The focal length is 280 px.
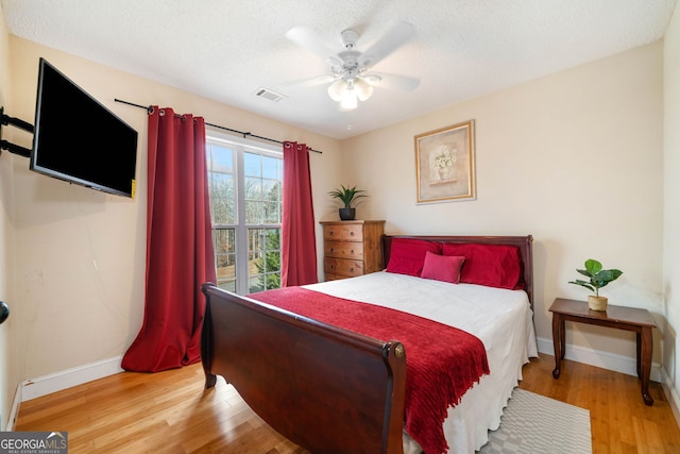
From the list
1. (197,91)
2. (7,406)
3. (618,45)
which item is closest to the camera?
(7,406)

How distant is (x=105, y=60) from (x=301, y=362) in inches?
108

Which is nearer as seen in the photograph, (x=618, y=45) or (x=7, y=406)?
(x=7, y=406)

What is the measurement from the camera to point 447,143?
10.4 ft

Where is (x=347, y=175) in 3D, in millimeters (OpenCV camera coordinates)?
(122, -783, 4289)

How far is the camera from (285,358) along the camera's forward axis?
53.8 inches

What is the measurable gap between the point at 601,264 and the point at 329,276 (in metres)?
2.80

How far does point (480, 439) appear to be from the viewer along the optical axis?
4.71 ft

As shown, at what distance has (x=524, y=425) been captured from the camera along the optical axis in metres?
1.64

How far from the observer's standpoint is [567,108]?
8.04 feet

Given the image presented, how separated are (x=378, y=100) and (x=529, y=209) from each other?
6.13ft

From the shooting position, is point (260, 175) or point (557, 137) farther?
point (260, 175)

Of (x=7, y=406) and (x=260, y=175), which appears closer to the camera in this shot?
(x=7, y=406)

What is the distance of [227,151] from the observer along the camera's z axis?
316cm

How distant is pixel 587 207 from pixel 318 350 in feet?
8.46

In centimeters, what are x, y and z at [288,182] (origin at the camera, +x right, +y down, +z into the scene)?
(-65, -56, 351)

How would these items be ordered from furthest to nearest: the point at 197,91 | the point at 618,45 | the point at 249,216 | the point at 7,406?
the point at 249,216, the point at 197,91, the point at 618,45, the point at 7,406

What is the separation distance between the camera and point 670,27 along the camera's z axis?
1.85 m

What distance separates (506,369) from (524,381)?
23.1 inches

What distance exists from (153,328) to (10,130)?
1.73 m

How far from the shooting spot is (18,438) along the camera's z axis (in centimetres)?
122

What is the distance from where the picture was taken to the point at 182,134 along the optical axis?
266 centimetres

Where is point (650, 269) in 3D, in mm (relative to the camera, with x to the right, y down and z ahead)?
(2359, 323, 2121)
